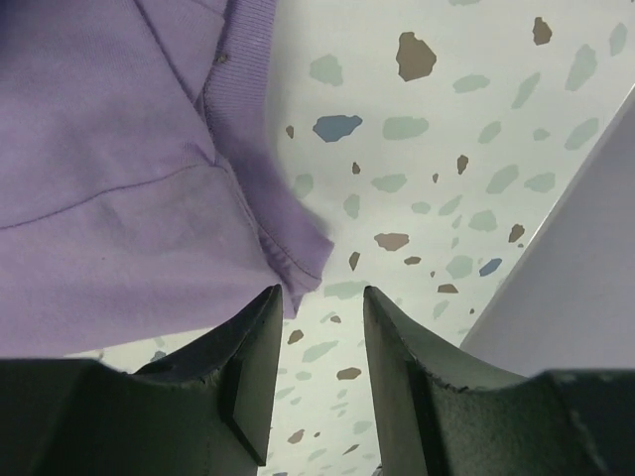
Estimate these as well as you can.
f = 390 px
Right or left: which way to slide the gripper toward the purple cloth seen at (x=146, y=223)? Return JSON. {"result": "left"}
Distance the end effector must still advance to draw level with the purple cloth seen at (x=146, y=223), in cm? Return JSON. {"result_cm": 1.8}
